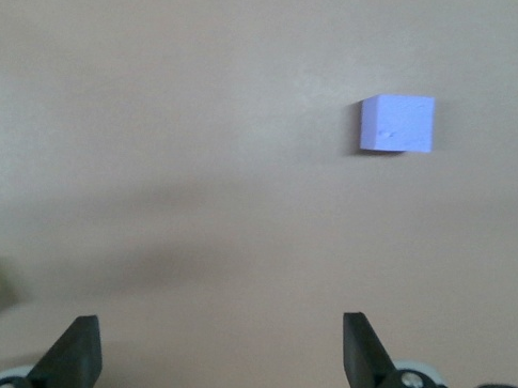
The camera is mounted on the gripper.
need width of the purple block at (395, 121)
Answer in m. About 0.08 m, judging by the image.
